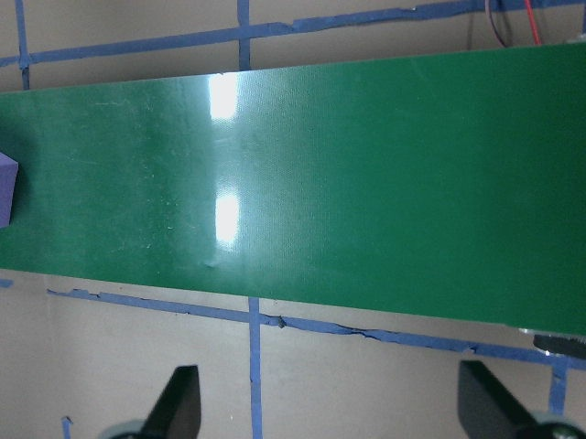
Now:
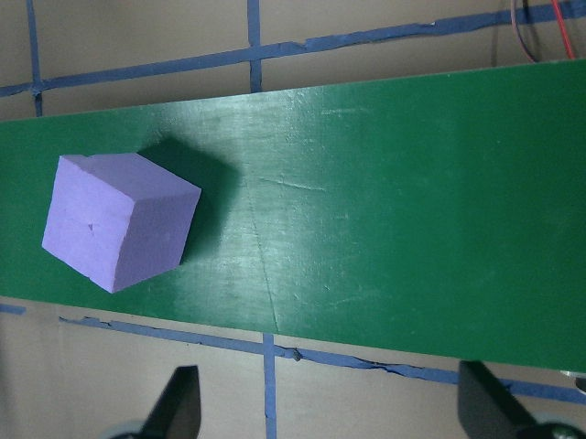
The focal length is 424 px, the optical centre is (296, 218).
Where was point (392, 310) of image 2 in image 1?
[371, 275]
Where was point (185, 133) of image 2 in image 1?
[177, 108]
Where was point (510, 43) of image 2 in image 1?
[484, 29]
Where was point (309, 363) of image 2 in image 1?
[293, 330]
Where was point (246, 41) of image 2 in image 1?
[235, 20]
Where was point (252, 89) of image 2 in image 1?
[240, 67]
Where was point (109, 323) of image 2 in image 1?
[98, 295]
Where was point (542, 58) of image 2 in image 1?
[512, 44]
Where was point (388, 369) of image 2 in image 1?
[366, 335]
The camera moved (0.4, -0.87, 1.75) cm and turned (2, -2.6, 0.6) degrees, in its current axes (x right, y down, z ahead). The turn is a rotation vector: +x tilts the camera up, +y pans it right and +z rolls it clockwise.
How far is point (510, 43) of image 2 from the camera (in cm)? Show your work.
Match in image 1: (484, 29)
Lens distortion: small
With the camera's turn undone = (484, 29) rotated by (-2, 2.6, -0.6) degrees = (503, 41)
Shift in x = 503 - 510 = -7 px, too small to triangulate
Depth by eye ≈ 25.8 cm
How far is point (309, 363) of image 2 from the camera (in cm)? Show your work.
Match in image 1: (293, 330)
Lens distortion: small
With the camera's turn undone = (293, 330) rotated by (-2, 2.6, -0.6) degrees = (314, 346)
Shift in y = 346 - 363 = -17 px
Pixels from centre = 346 - 218 = 128 px
Depth = (focal length * move down - pixels from centre * move ahead) / shift = (424 * (-0.87) - 128 * 1.75) / (-17) = (-368.88 - 224) / (-17) = -592.88 / (-17) = 34.9 cm
